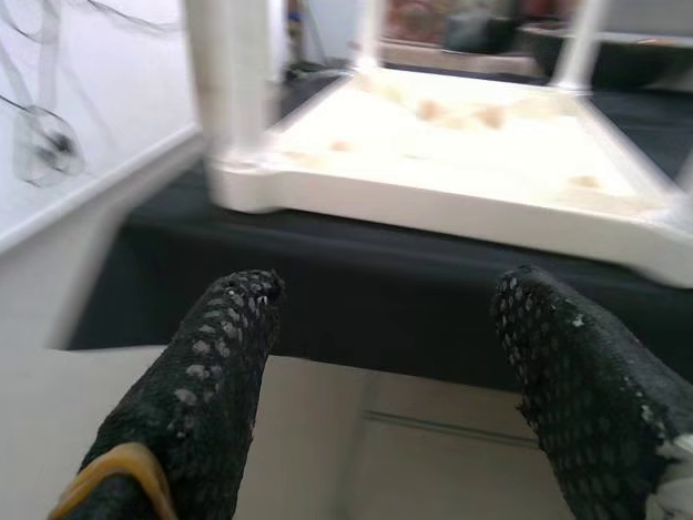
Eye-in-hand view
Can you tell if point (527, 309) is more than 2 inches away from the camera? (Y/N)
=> Y
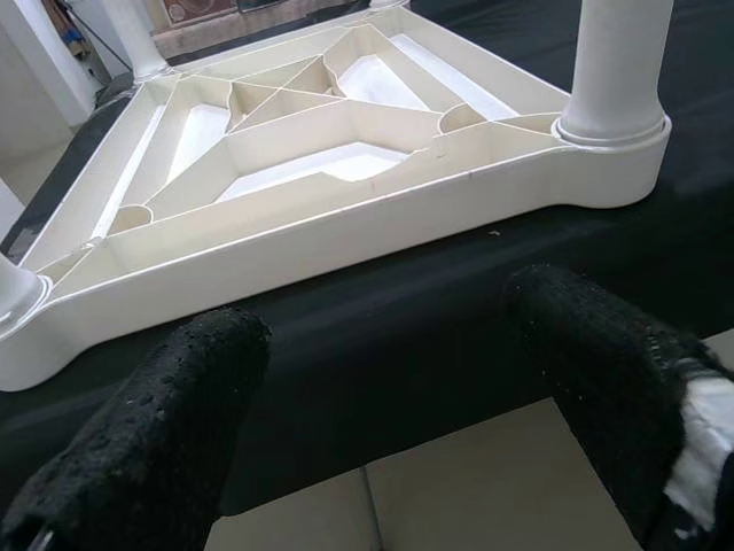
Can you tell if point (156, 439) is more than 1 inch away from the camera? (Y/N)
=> Y
